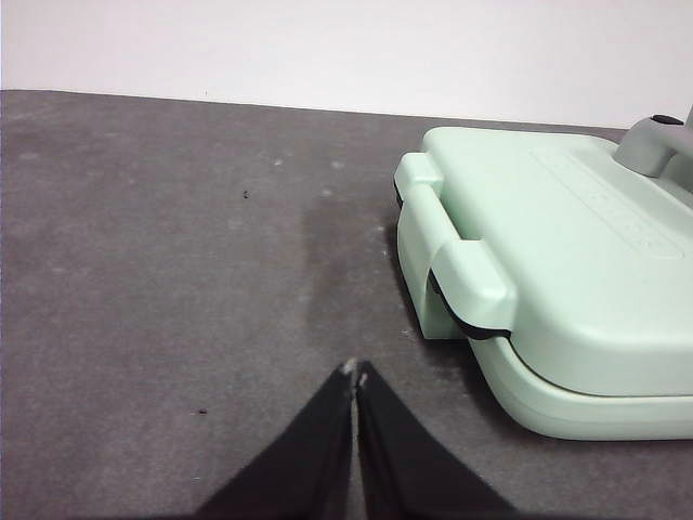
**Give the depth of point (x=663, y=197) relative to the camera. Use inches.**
about 12.1 inches

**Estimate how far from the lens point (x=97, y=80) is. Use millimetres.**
about 639 millimetres

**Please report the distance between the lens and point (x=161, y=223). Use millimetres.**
about 397 millimetres

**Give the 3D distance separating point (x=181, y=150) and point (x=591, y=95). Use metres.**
about 0.586 metres

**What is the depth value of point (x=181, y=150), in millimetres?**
about 525 millimetres

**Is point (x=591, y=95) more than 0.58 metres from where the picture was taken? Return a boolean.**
true

